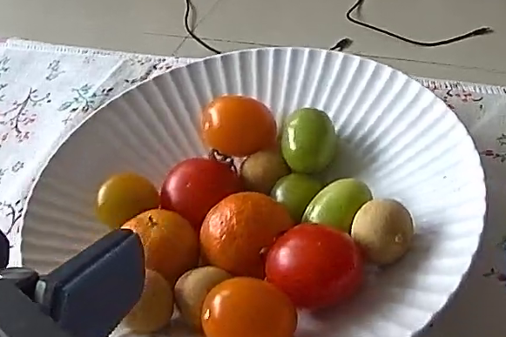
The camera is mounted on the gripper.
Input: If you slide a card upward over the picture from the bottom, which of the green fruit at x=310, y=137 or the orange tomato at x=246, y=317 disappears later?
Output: The green fruit.
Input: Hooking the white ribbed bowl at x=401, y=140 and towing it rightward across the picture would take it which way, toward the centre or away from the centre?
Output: Away from the centre.
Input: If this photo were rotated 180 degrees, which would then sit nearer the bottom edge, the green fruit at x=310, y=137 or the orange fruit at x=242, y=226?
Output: The green fruit.
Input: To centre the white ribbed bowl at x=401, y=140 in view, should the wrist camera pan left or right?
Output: Right.
